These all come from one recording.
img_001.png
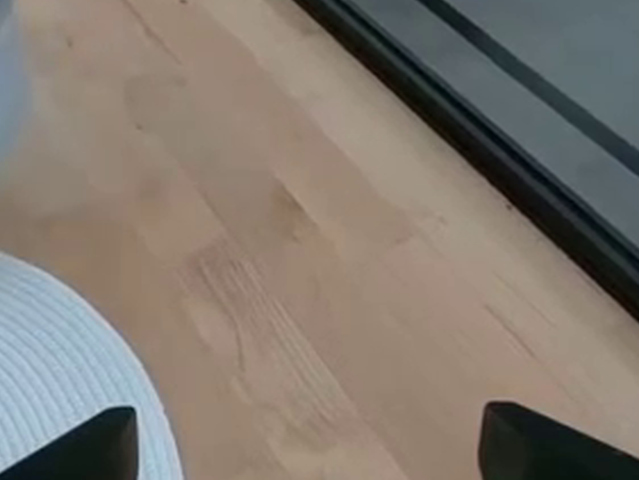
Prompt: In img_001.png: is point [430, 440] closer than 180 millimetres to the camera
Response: No.

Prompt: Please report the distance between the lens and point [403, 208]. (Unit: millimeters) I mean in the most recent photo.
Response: 438 millimetres.

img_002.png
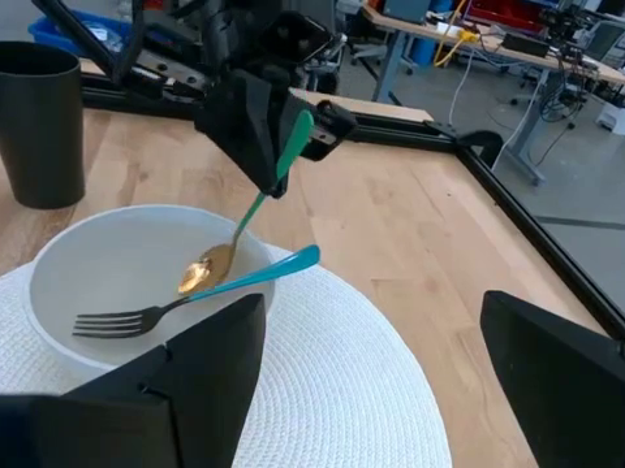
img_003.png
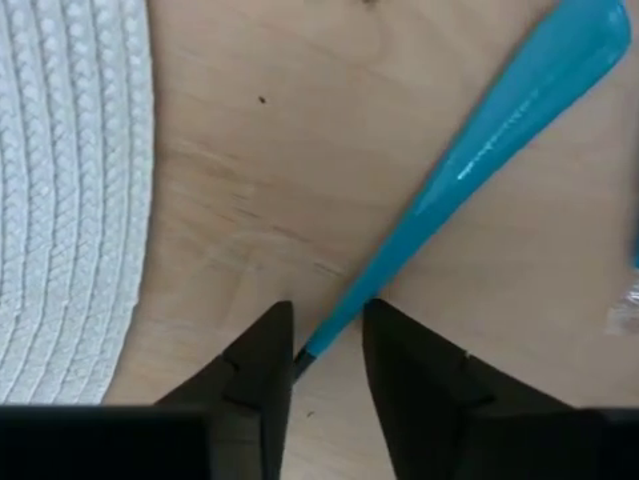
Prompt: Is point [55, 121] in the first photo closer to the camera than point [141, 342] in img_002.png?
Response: No.

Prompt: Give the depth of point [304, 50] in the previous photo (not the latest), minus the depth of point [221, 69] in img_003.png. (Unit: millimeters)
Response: 220 millimetres.

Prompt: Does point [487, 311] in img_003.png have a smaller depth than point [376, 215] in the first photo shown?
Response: Yes.

